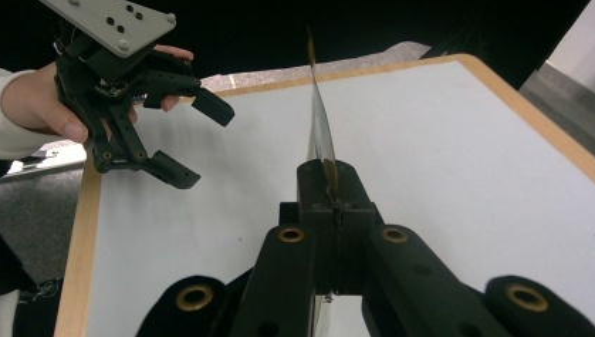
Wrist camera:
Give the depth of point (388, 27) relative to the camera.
112.1 centimetres
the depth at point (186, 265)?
26.2 centimetres
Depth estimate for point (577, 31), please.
135.8 centimetres
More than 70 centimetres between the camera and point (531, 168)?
no
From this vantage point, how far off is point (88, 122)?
21.8 centimetres
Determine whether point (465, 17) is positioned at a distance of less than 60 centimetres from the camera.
no
